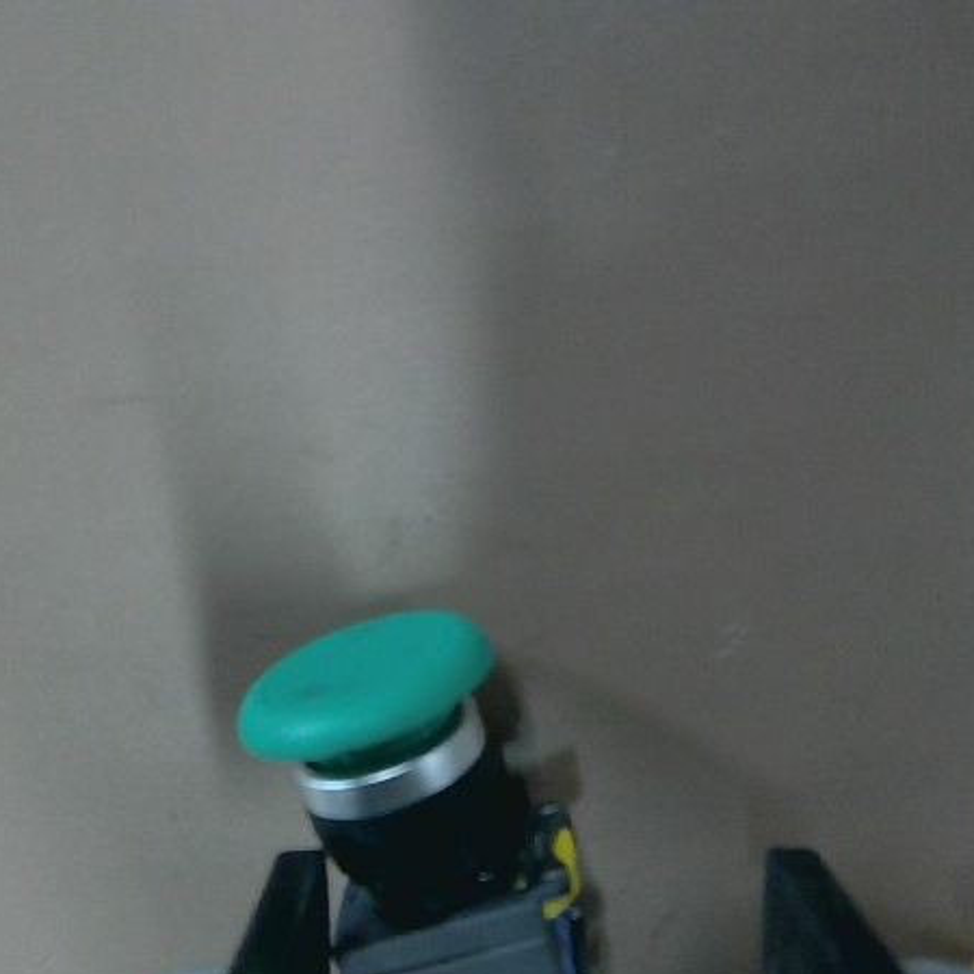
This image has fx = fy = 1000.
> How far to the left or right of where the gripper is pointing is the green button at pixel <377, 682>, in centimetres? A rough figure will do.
Left by 3 centimetres.
